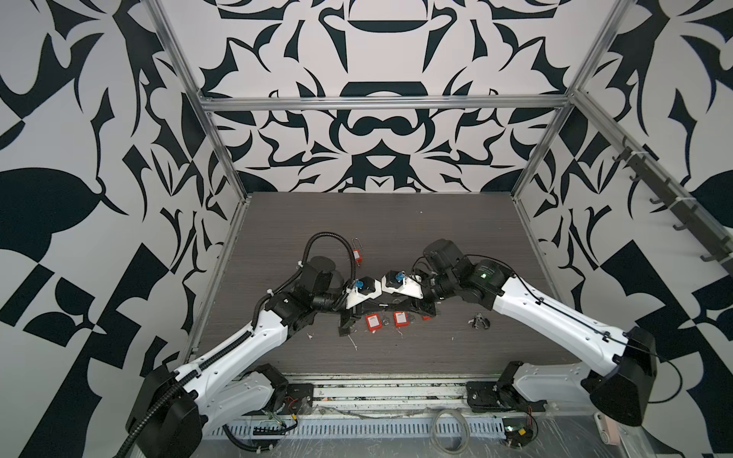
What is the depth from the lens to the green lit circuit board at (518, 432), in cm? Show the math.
Edges: (504, 432), (533, 432)
Actual size ≈ 6.9 cm
Size in pixels = 533 − 504 = 29 px
Focal length ≈ 290 px
Depth = focal length × actual size ÷ size in pixels = 290 × 6.9 ÷ 29 = 69.0 cm
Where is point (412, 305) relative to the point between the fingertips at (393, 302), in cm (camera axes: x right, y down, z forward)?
3.5, -1.6, -8.3
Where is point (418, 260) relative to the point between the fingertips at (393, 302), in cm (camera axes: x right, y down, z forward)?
5.0, -11.5, -8.6
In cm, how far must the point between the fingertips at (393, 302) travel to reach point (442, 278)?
16.5
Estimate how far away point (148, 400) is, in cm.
41.0
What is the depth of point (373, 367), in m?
0.808
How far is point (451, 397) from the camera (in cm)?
76.9
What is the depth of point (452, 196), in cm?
125.5
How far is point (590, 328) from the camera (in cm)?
44.3
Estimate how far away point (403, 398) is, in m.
0.767
